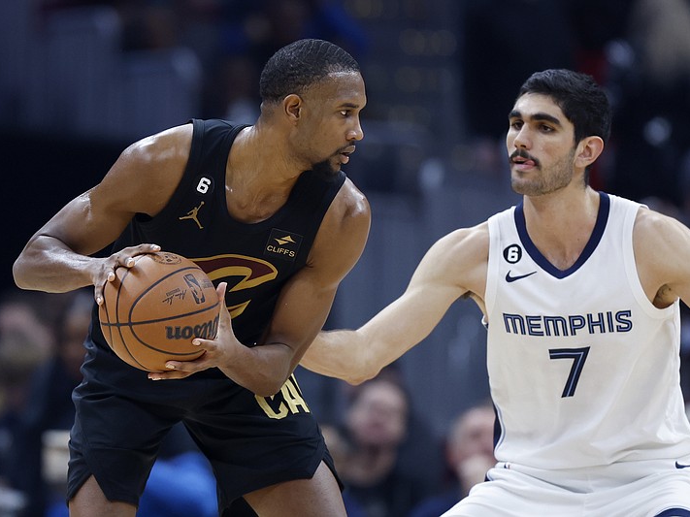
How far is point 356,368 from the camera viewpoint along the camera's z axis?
10.6 m

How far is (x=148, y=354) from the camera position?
335 inches

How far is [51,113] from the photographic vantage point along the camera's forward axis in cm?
2041

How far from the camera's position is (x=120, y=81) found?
67.3 ft

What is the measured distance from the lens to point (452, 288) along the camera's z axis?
10686 mm

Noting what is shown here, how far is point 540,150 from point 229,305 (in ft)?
4.91

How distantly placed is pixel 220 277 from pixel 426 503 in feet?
18.6

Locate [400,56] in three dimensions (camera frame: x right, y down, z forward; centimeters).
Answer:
(53, -192, 2406)

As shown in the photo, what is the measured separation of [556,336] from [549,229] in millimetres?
543

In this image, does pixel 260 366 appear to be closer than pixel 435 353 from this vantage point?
Yes

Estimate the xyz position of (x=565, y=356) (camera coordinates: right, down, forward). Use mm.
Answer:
(885, 394, 10162)

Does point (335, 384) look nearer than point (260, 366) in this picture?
No

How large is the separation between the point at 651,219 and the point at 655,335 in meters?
0.47

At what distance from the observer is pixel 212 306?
8.56m

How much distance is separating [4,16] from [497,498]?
11.5 m

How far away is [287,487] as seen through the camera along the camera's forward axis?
9704mm

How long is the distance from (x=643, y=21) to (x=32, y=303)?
5.33 m

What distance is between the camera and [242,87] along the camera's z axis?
69.6 ft

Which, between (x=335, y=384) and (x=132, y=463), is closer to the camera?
(x=132, y=463)

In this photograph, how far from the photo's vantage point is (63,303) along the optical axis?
694 inches

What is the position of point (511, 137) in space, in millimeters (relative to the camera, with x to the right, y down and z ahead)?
(691, -502, 10475)
